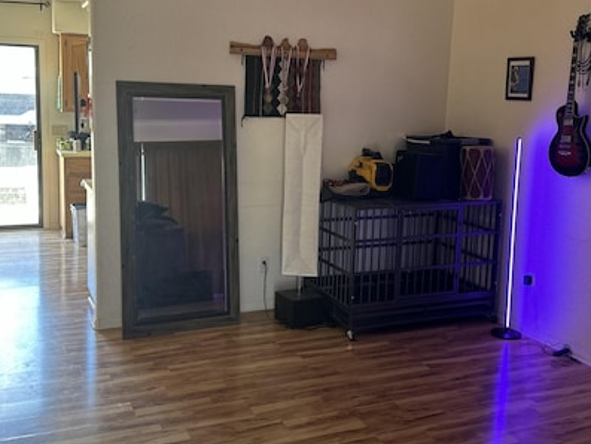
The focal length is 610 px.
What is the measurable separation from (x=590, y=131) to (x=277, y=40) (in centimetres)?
208

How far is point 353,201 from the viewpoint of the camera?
13.5 feet

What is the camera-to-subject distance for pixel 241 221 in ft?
14.0

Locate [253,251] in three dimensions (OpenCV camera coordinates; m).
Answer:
(-0.29, 0.20, 4.36)

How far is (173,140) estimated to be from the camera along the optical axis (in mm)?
4030

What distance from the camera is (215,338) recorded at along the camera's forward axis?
3.95 metres

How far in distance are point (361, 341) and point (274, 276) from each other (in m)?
0.84

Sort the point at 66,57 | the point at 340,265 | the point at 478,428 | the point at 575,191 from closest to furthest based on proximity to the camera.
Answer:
the point at 478,428 < the point at 575,191 < the point at 340,265 < the point at 66,57

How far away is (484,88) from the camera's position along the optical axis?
436 centimetres

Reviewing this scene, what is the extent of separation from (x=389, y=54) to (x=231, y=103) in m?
1.28

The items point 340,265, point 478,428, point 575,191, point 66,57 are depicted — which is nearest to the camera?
point 478,428

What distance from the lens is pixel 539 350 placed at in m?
3.90

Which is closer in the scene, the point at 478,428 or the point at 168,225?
the point at 478,428

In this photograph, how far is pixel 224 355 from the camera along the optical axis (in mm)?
3701

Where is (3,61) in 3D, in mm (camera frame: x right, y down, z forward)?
(-3378, -1858, 7050)

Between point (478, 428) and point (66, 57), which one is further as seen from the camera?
point (66, 57)

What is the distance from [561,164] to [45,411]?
123 inches

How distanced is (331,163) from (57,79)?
426 cm

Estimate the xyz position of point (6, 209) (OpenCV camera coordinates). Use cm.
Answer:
(-345, -16, 737)

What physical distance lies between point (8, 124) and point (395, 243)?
5.31 metres

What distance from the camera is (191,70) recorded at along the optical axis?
400cm

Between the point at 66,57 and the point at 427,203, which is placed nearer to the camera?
the point at 427,203

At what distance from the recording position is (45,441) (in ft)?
9.06
